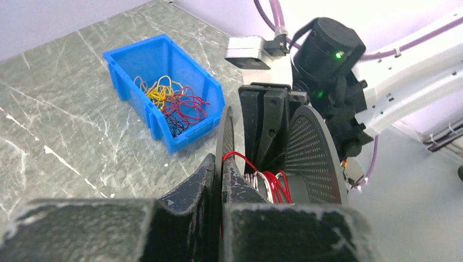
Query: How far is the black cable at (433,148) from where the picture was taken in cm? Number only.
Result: 66.1
